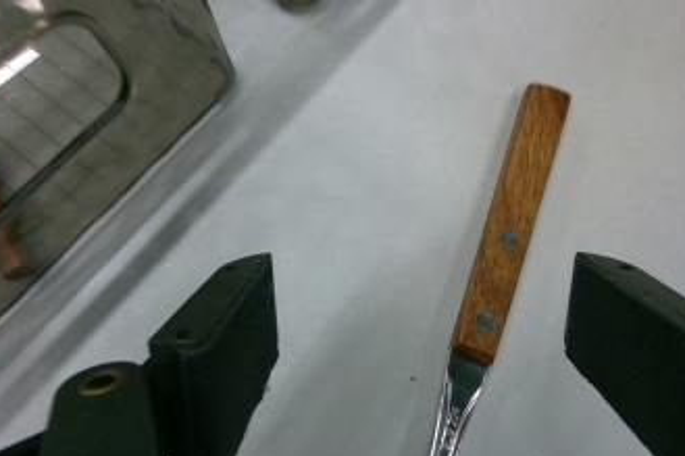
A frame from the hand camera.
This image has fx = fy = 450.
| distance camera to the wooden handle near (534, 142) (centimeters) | 14.9 |
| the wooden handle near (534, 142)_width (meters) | 0.014 |
